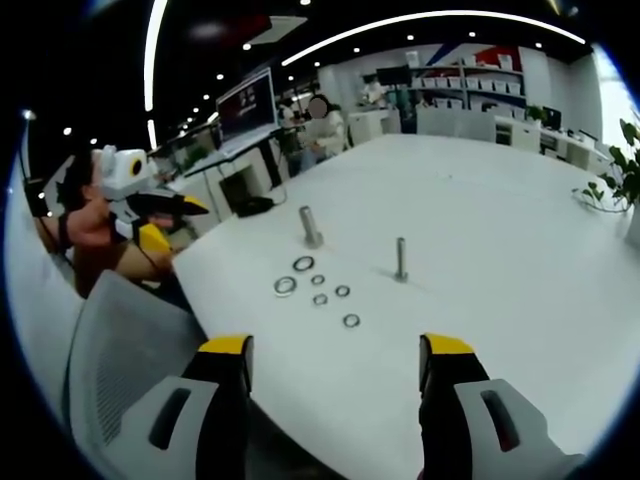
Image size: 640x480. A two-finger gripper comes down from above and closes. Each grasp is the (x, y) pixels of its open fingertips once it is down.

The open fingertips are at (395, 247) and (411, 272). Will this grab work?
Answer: Yes

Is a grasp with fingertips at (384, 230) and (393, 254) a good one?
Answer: No

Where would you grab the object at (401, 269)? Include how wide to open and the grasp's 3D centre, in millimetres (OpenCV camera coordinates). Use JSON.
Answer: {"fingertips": [[382, 256], [421, 262]], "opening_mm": 47, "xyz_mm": [86, 18, 238]}

